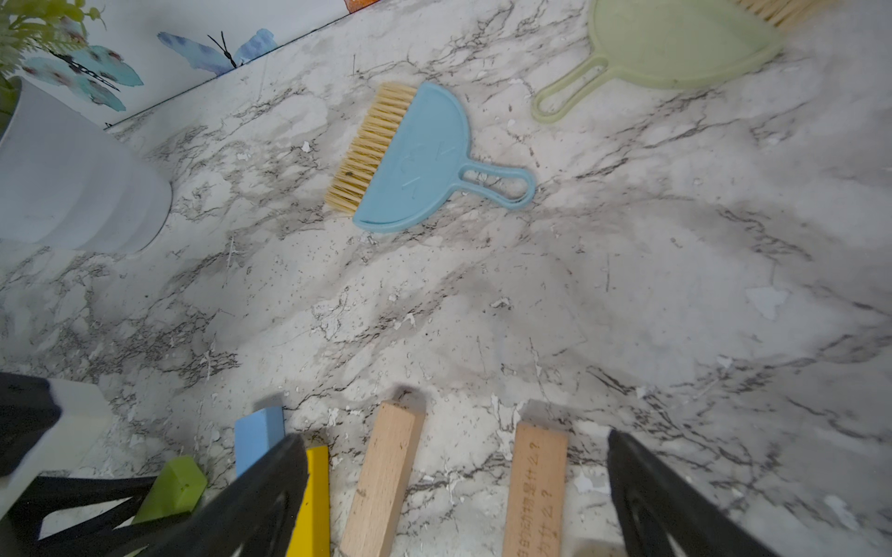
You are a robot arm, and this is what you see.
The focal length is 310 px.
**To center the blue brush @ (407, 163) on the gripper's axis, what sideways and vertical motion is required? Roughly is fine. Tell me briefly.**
Translate 3 centimetres left and 5 centimetres up.

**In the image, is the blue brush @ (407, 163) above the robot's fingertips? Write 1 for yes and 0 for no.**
1.

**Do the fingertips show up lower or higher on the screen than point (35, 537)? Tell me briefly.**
In the image, the fingertips appear higher than point (35, 537).

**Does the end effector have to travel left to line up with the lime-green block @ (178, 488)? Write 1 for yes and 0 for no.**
1

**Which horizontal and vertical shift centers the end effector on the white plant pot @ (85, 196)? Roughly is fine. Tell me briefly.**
The offset is 31 centimetres left and 3 centimetres up.

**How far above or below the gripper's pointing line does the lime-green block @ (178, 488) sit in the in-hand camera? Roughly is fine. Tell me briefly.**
You need 12 centimetres down.

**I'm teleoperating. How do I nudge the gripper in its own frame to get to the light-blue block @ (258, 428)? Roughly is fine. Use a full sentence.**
The gripper should go 13 centimetres left, 9 centimetres down and 8 centimetres forward.

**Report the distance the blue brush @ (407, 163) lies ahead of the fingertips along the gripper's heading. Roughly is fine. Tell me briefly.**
19 centimetres or so.

